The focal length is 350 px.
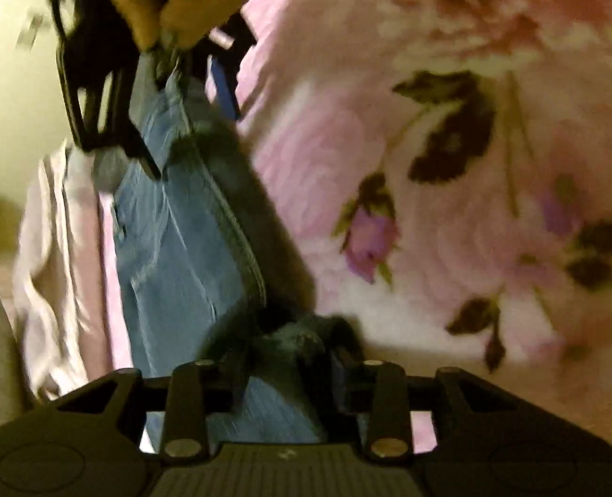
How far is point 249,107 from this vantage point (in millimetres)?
260

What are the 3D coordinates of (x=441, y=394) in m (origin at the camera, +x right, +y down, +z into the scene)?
(0.036, 0.038, 0.080)

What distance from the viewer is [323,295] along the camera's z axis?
16.9cm

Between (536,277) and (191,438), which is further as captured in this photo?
(536,277)

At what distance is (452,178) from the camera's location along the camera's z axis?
0.129 m

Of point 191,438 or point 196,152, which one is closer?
point 191,438

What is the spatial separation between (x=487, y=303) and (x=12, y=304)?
679 mm

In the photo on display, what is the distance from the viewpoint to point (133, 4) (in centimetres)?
13.3

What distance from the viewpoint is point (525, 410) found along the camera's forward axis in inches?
2.49

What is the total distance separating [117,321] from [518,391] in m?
0.506

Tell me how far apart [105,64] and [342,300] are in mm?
187

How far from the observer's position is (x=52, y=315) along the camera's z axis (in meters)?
0.432

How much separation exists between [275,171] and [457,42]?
0.437 feet

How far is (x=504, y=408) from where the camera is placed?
0.069m

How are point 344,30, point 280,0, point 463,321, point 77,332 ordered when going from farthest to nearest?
point 77,332, point 280,0, point 344,30, point 463,321

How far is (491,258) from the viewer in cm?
11.2

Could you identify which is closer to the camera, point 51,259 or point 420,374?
point 420,374

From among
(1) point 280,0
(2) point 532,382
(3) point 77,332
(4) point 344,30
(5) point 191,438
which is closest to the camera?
(5) point 191,438

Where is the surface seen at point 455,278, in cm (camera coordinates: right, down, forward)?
(5.6, 1.1, 12.1)

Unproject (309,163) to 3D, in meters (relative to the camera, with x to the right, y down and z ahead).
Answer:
(0.002, -0.048, 0.193)

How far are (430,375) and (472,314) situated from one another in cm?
2.9

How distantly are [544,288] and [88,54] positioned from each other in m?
0.241

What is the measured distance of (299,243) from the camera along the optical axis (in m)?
0.188
